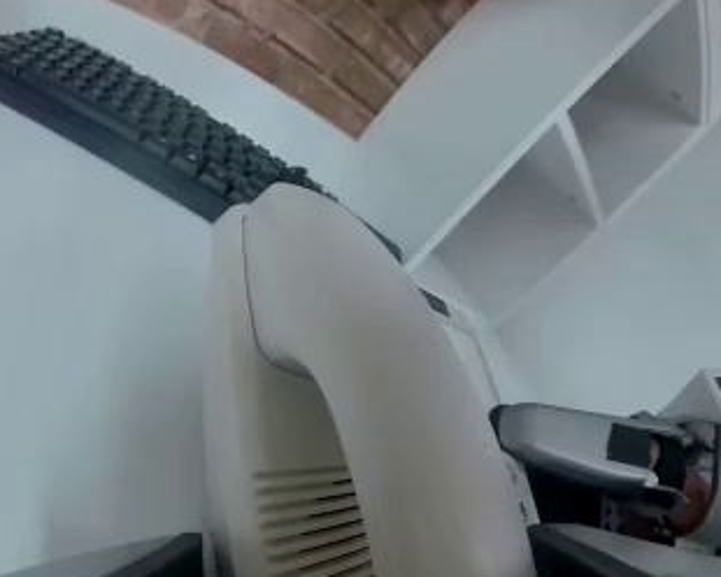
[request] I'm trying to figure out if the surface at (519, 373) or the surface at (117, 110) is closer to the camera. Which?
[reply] surface at (117, 110)
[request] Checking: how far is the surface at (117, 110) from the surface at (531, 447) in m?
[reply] 0.336
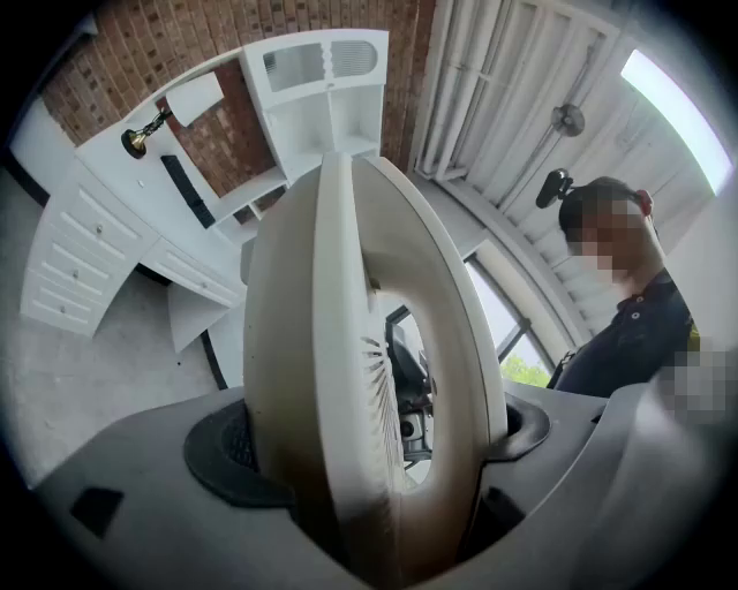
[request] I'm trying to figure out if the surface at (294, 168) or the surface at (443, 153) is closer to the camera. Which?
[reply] surface at (294, 168)
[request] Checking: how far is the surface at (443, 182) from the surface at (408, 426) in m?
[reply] 2.092
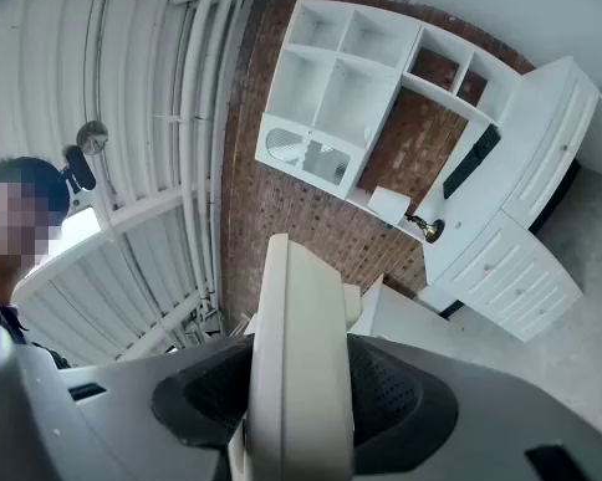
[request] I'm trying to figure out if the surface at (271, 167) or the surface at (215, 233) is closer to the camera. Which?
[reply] surface at (271, 167)
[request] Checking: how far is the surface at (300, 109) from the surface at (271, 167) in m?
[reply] 0.543
